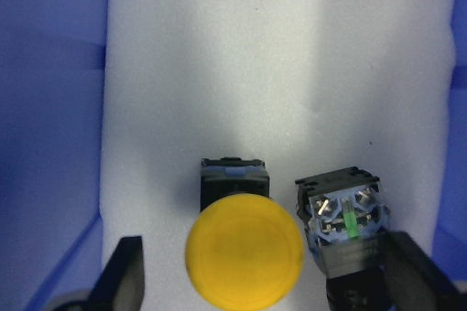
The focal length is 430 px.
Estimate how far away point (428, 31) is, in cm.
21.2
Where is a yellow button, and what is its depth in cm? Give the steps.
Position in the image: (244, 242)
Edges: (185, 252), (302, 252)
Size in pixels = 302 - 185 = 117 px
Actual size ≈ 3.7 cm
Depth = focal length · actual size / size in pixels = 430 · 3.7 / 117 = 13.6 cm
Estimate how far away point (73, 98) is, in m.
0.165
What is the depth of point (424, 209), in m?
0.217
